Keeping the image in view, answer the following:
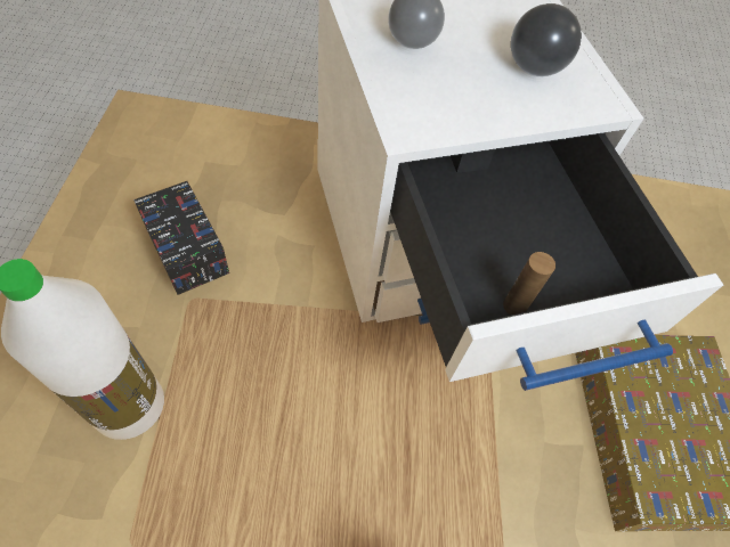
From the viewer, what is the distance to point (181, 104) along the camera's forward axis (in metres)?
0.987

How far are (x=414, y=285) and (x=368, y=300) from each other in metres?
0.067

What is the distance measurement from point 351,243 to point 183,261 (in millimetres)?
224

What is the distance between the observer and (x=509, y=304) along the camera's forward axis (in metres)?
0.539

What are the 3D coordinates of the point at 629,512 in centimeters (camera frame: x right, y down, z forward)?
(30.0, 27.2, 63.9)

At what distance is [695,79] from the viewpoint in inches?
89.16

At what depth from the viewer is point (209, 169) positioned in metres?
0.915

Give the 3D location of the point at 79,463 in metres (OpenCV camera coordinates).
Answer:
(-0.338, 0.225, 0.665)

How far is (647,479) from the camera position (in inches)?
25.20

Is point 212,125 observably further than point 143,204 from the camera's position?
Yes

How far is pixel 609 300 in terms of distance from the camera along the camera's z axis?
0.458 m

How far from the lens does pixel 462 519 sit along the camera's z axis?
26.05 inches

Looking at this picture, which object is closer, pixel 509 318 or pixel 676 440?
pixel 509 318

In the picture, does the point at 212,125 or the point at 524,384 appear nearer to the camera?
the point at 524,384

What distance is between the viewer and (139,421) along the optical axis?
2.156ft

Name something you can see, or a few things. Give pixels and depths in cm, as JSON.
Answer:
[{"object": "box", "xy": [663, 435], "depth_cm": 66.8}, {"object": "bottle", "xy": [78, 350], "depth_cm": 48.8}, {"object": "ball", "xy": [545, 40], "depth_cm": 52.4}]

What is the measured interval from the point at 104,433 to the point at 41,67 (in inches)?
72.84

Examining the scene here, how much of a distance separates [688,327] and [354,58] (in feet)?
2.049
